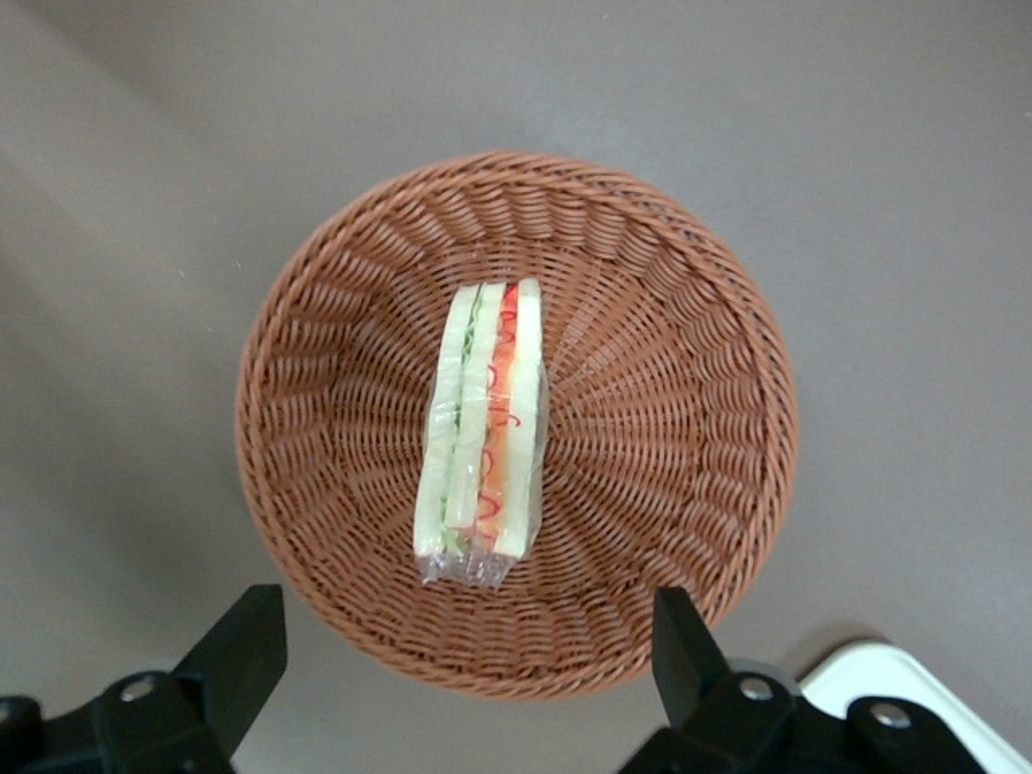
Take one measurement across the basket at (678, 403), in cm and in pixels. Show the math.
Physical span: about 28.8 cm
Edge pixels: (291, 580), (741, 267)
Apparent span = sqrt((741 - 291)^2 + (580 - 267)^2) = 548 px
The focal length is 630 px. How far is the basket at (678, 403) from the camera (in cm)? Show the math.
Depth = focal length * physical span / apparent span = 630 * 28.8 / 548 = 33.1 cm
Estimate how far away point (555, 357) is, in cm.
34.8
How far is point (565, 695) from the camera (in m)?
0.346
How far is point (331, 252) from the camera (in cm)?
31.3
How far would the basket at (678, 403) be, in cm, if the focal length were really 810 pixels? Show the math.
Depth = focal length * physical span / apparent span = 810 * 28.8 / 548 = 42.6 cm
